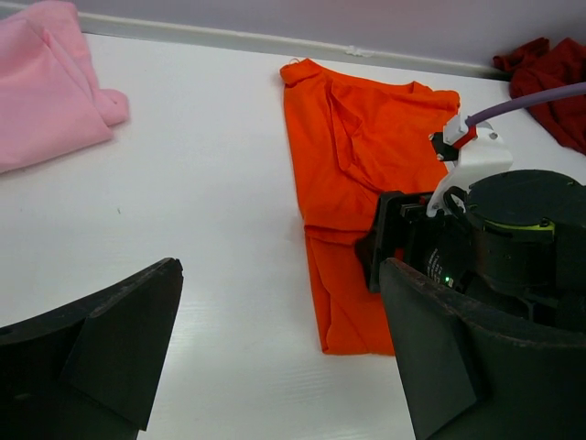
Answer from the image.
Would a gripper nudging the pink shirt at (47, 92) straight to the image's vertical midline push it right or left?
Right.
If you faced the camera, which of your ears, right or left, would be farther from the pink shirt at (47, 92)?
Left.
